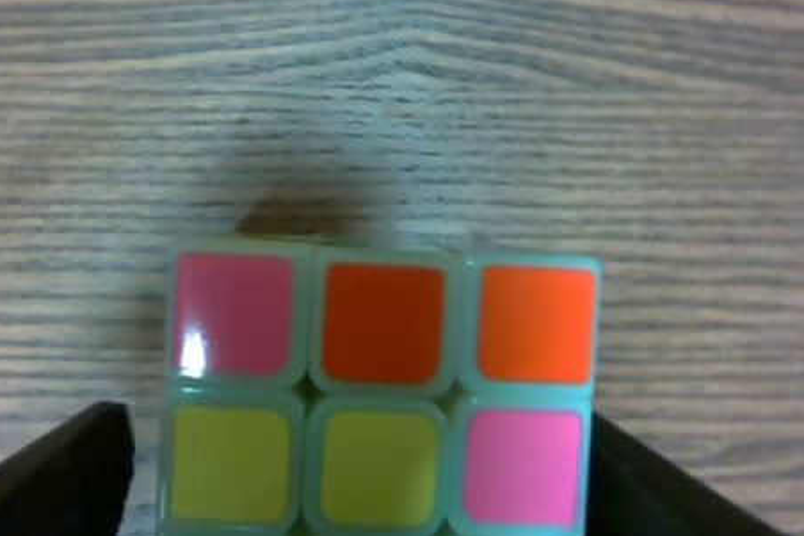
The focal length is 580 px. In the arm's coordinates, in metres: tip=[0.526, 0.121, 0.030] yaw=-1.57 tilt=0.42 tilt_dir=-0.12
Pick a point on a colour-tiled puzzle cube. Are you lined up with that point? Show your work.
Colour-tiled puzzle cube: pixel (385, 387)
Spot straight below the gripper: (328, 436)
Gap right in the image ≈ 0.006 m
Gap up in the image ≈ 0.015 m
Image right, in the arm's axes = (cos(yaw), sin(yaw)) = (cos(-1.57), sin(-1.57)) = (0.001, -1.000)
Image up, in the arm's axes = (-sin(yaw), cos(yaw)) = (1.000, 0.001)
Move = gap right × image right + gap up × image up = 0.006 × (0.001, -1.000) + 0.015 × (1.000, 0.001) = (0.015, -0.006) m
Goal = tip + move = (0.526, 0.121) + (0.015, -0.006) = (0.541, 0.115) m
Distance to move = √(0.015² + (-0.006)²) = 0.016 m
Lined up (within 0.02 m)? 0.016 < 0.02, so yes
